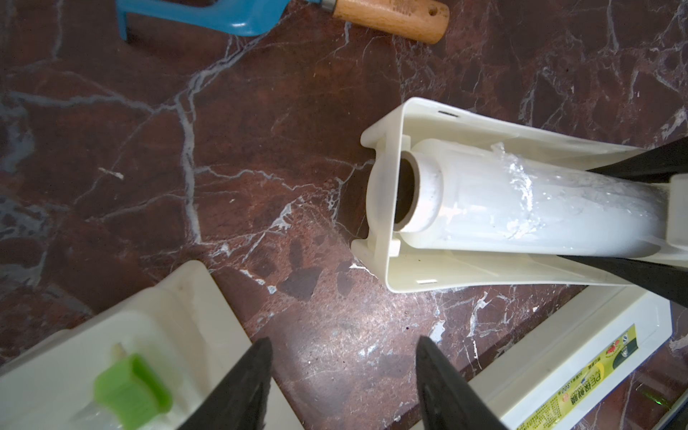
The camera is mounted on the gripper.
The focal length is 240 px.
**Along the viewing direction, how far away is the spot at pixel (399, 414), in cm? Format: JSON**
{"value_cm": 21}

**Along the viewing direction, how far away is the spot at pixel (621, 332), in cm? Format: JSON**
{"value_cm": 24}

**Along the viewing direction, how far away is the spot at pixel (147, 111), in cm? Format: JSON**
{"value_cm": 14}

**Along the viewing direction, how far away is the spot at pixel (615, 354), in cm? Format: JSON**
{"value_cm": 24}

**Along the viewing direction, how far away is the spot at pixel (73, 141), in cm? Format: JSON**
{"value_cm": 13}

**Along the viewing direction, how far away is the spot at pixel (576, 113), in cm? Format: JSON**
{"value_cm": 24}

